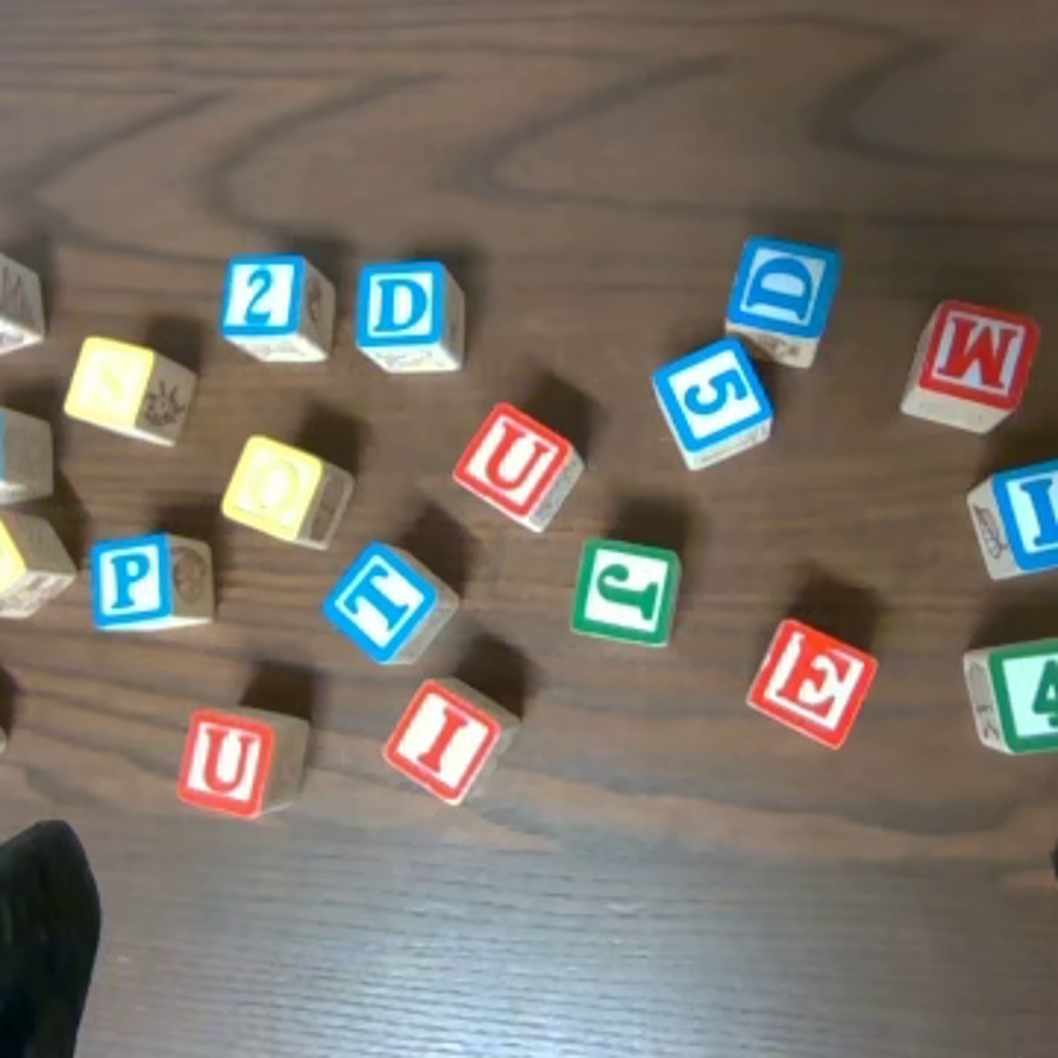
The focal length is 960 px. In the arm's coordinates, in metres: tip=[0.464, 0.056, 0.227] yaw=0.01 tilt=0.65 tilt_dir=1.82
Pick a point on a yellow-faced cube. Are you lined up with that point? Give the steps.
Yellow-faced cube: pixel (130, 386)
Going straight down, the gripper lands at: (665, 763)
Gap right in the image ≈ -0.188 m
Gap up in the image ≈ 0.131 m
Image right, in the arm's axes = (cos(yaw), sin(yaw)) = (cos(0.01), sin(0.01)) = (1.000, 0.010)
Image up, in the arm's axes = (-sin(yaw), cos(yaw)) = (-0.010, 1.000)
Move = gap right × image right + gap up × image up = -0.188 × (1.000, 0.010) + 0.131 × (-0.010, 1.000) = (-0.189, 0.129) m
Goal = tip + move = (0.464, 0.056) + (-0.189, 0.129) = (0.275, 0.185) m
Length of the move = √((-0.189)² + 0.129²) = 0.229 m
Lined up (within 0.02 m)? 0.229 ≥ 0.02, so no
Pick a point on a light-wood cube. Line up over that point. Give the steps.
Light-wood cube: pixel (1, 559)
Going straight down, the gripper lands at: (665, 763)
Gap right in the image ≈ -0.236 m
Gap up in the image ≈ 0.068 m
Image right, in the arm's axes = (cos(yaw), sin(yaw)) = (cos(0.01), sin(0.01)) = (1.000, 0.010)
Image up, in the arm's axes = (-sin(yaw), cos(yaw)) = (-0.010, 1.000)
Move = gap right × image right + gap up × image up = -0.236 × (1.000, 0.010) + 0.068 × (-0.010, 1.000) = (-0.237, 0.066) m
Goal = tip + move = (0.464, 0.056) + (-0.237, 0.066) = (0.227, 0.122) m
Length of the move = √((-0.237)² + 0.066²) = 0.246 m
Lined up to begin with (within 0.02 m)? 0.246 ≥ 0.02, so no
